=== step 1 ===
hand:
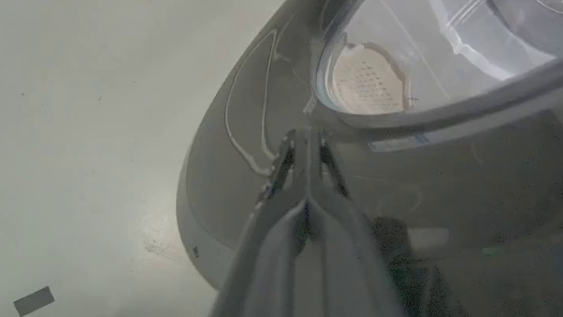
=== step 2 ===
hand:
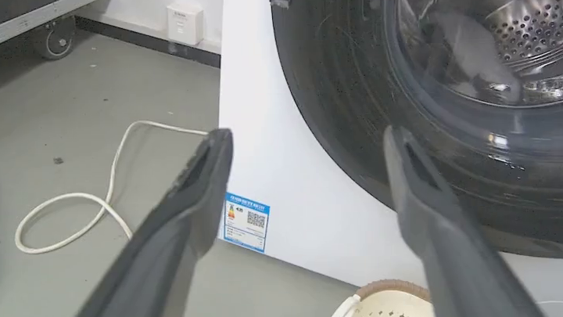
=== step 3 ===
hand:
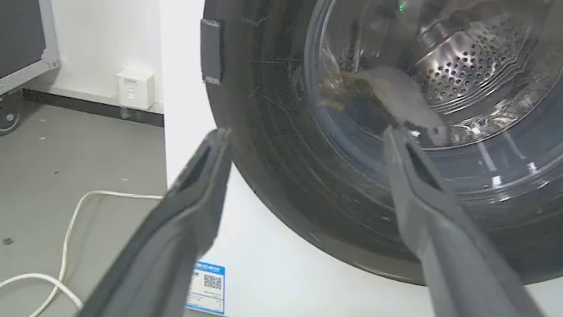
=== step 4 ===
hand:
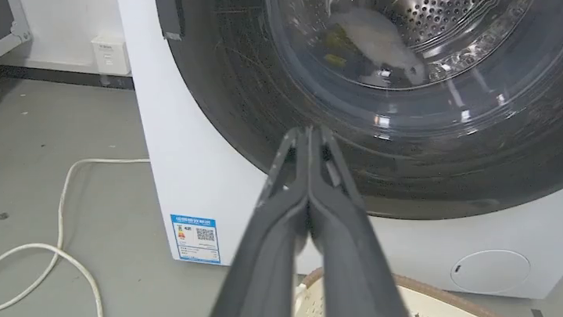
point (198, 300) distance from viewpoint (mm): 644
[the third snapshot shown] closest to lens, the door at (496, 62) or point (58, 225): door at (496, 62)
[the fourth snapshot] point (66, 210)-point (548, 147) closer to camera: point (548, 147)
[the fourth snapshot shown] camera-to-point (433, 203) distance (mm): 430
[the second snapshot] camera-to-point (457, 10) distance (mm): 340
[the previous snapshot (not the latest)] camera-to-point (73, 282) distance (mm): 709
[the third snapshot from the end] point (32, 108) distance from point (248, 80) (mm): 715
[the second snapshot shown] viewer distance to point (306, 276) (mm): 631
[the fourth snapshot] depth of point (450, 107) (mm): 408
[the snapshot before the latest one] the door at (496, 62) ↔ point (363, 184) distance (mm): 191
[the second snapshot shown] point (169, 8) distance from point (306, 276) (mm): 805
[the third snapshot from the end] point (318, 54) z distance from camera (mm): 351
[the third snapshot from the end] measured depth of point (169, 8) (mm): 1037
